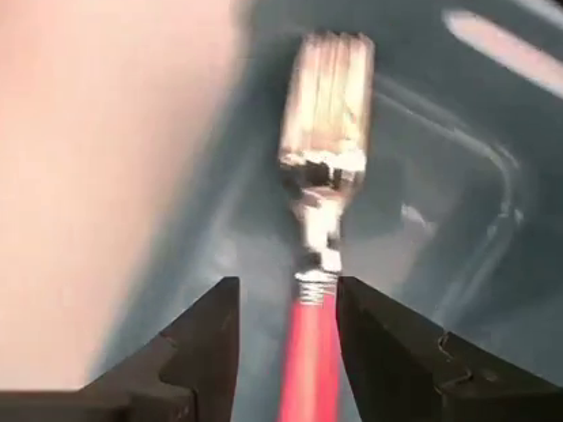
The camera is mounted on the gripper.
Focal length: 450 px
Along the gripper's pointing direction, the red-pink-handled fork near (309, 349) lies ahead of the fingertips by 6.0 cm.
In the photo, the red-pink-handled fork near (309, 349) is found to the right of the gripper.
